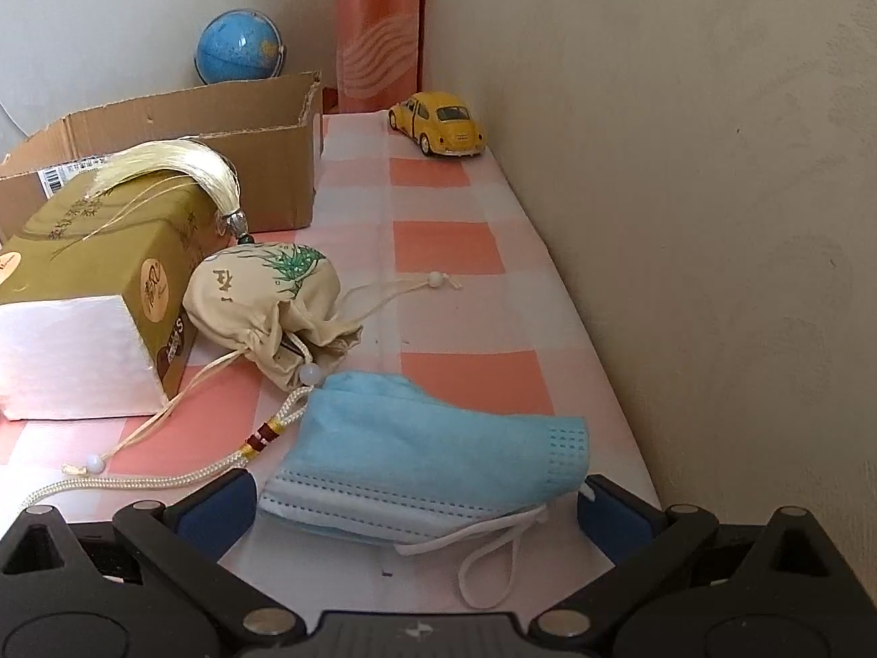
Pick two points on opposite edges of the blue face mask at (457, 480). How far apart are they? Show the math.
Real span: about 7.4 cm
Edge pixels: (305, 411), (542, 519)
Apparent span = sqrt((542 - 305)^2 + (519 - 411)^2) = 260 px
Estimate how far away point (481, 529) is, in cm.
12.0
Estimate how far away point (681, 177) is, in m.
0.145
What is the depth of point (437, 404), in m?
0.137
